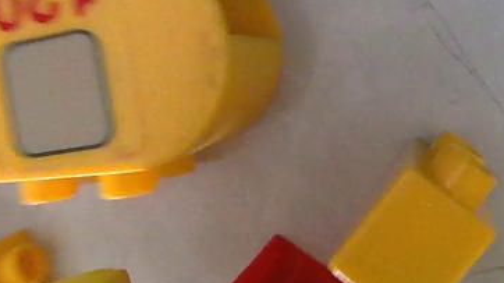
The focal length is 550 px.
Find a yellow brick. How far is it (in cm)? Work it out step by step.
Pixel: (422, 234)
Opposite edges: (383, 195), (471, 265)
Apparent size = sqrt((471 - 383)^2 + (265 - 195)^2) = 112 px
Physical size ≈ 1.5 cm
Distance from the camera = focal length * physical size / apparent size = 550 * 1.5 / 112 = 7.4 cm
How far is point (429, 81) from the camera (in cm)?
10.5
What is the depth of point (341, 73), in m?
0.109
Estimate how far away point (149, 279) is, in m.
0.121
